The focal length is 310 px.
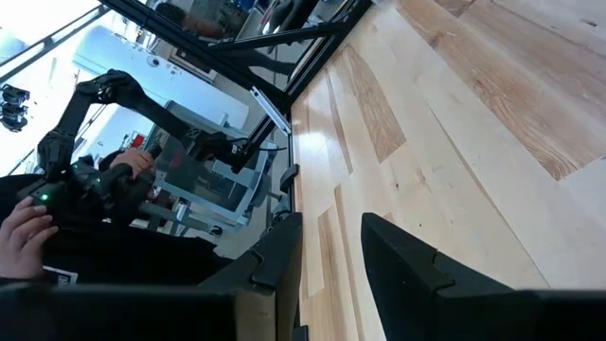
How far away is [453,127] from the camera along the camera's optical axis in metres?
0.326

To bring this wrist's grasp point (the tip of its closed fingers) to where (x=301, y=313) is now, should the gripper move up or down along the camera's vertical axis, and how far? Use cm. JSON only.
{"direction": "down", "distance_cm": 16.8}

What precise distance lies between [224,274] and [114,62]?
4.082m

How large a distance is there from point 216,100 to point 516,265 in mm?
3775

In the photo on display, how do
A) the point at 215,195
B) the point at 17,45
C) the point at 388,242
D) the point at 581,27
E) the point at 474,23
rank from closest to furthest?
the point at 388,242
the point at 581,27
the point at 474,23
the point at 215,195
the point at 17,45

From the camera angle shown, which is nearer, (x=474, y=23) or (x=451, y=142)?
(x=451, y=142)

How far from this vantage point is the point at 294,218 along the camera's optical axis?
100 millimetres

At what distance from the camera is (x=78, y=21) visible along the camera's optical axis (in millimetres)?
3288

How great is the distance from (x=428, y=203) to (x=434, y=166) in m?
0.041

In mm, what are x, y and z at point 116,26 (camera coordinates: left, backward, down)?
(2160, -3512, -1657)

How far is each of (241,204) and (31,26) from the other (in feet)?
10.092

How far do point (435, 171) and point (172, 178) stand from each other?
5.379 ft

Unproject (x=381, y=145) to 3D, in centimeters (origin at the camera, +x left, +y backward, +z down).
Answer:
(-10.2, -41.5, -3.5)

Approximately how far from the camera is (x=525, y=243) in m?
0.224

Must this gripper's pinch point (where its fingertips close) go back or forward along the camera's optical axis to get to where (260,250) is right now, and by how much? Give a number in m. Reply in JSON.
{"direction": "back", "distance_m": 0.034}

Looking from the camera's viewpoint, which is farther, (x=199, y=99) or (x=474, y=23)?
(x=199, y=99)

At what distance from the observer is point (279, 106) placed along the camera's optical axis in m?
0.787

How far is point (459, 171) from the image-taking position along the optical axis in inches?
11.64

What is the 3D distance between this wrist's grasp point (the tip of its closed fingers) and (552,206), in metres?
0.200

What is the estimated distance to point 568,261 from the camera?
0.199 m

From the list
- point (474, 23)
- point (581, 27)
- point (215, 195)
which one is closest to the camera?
point (581, 27)

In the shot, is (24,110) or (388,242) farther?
(24,110)

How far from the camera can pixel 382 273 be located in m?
0.084

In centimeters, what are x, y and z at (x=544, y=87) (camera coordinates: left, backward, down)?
(-20.4, -26.1, -7.1)

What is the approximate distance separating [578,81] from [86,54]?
4.134m

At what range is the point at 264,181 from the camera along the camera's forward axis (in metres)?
1.853

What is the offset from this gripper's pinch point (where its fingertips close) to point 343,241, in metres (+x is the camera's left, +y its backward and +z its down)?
(-0.039, -0.287, 0.071)
